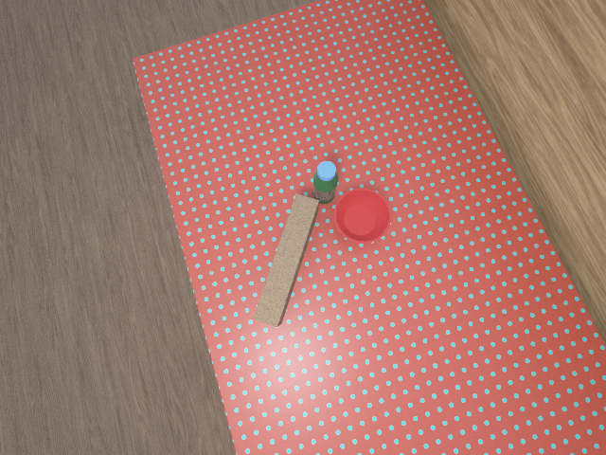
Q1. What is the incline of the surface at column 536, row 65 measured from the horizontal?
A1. 90°

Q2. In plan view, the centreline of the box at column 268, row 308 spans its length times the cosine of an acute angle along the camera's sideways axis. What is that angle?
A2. 72°

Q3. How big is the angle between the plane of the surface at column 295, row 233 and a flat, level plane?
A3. 0°

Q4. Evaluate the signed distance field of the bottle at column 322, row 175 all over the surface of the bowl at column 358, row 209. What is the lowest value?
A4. 1.4 centimeters

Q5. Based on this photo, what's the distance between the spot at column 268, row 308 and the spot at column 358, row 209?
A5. 25.8 centimeters

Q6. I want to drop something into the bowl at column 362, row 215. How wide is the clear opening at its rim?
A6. 9.8 centimeters

